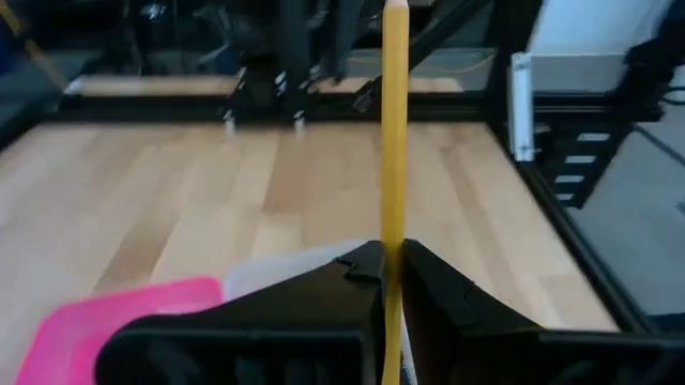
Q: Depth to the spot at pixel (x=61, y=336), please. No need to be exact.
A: about 26 cm
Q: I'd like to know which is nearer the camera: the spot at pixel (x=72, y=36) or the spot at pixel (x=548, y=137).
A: the spot at pixel (x=548, y=137)
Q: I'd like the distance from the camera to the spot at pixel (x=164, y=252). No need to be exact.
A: about 35 cm
